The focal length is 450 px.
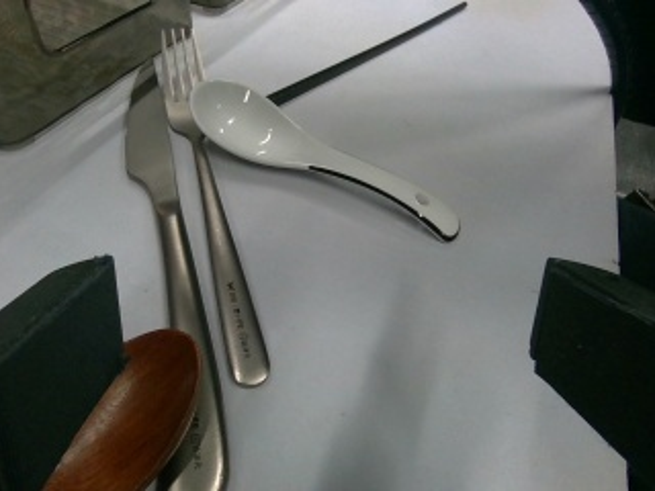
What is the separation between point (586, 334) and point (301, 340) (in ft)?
0.313

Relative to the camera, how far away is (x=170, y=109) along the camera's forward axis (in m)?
0.221

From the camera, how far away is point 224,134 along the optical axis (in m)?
0.198

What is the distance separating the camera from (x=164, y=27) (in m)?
0.253

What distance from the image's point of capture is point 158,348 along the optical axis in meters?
0.123

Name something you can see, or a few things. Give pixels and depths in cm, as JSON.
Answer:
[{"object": "brown wooden spoon", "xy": [134, 420], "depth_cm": 10.8}, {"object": "steel knife", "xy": [160, 205], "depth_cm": 17.8}, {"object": "white spoon", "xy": [303, 144], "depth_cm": 20.7}]

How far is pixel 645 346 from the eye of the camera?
0.218 feet

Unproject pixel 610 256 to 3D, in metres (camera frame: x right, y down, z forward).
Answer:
(0.123, 0.005, 0.204)

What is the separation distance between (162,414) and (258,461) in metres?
0.033

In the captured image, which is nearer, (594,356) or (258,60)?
(594,356)

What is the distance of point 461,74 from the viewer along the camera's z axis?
0.971 ft

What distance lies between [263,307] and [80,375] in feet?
0.292

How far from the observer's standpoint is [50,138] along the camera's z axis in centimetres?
20.0

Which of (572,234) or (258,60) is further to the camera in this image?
(258,60)

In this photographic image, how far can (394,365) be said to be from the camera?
0.154m

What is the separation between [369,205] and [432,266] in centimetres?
4.0

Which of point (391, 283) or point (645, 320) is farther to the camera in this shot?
point (391, 283)

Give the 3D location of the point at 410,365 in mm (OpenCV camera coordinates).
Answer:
(28, 41, 155)
